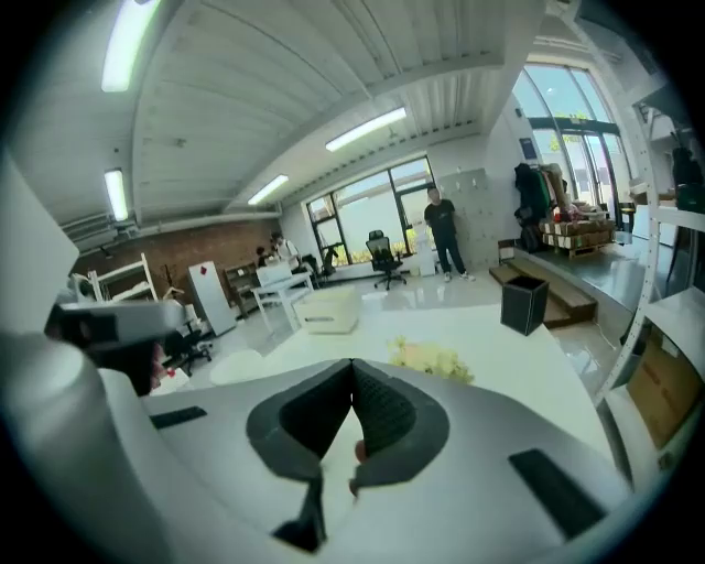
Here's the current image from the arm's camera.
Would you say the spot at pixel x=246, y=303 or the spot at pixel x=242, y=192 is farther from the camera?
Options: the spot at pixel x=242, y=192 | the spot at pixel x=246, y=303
the spot at pixel x=246, y=303
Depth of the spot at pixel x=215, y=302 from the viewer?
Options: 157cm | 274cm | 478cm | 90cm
274cm
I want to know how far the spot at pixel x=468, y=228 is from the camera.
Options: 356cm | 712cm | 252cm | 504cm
252cm
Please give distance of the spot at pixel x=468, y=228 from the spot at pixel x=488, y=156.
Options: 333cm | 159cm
159cm
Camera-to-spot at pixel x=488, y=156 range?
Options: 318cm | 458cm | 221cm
221cm
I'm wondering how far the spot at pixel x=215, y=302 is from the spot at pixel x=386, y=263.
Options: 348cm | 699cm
348cm
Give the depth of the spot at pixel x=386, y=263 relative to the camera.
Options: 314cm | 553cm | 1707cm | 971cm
314cm
